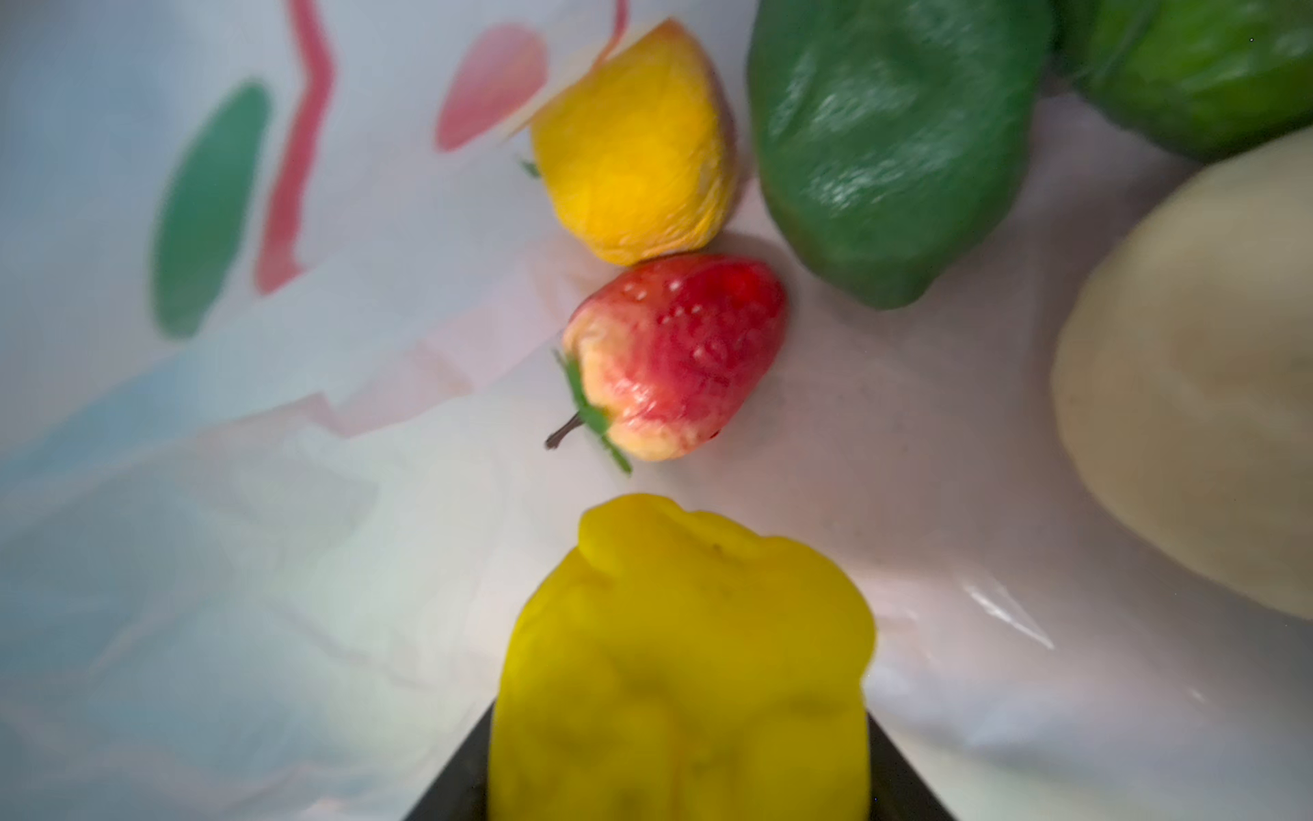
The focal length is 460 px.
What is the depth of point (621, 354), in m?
0.13
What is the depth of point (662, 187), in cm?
12.5
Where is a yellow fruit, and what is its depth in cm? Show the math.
Location: (682, 661)
Opposite edges: (505, 657), (872, 657)
Size in the image = 872 - 505 = 367 px
Physical size ~ 5.7 cm
Distance from the camera = focal length * physical size / size in the image = 460 * 5.7 / 367 = 7.1 cm
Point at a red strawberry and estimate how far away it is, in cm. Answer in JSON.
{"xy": [675, 356], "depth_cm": 13.2}
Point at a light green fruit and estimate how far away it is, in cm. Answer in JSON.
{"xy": [1201, 63], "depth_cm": 7.6}
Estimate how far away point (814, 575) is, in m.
0.08
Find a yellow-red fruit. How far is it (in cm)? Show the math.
Location: (633, 149)
Opposite edges: (554, 211), (727, 106)
Size in the image = sqrt((727 - 554)**2 + (211 - 106)**2) = 202 px
Physical size ~ 5.5 cm
Distance from the camera = focal length * physical size / size in the image = 460 * 5.5 / 202 = 12.5 cm
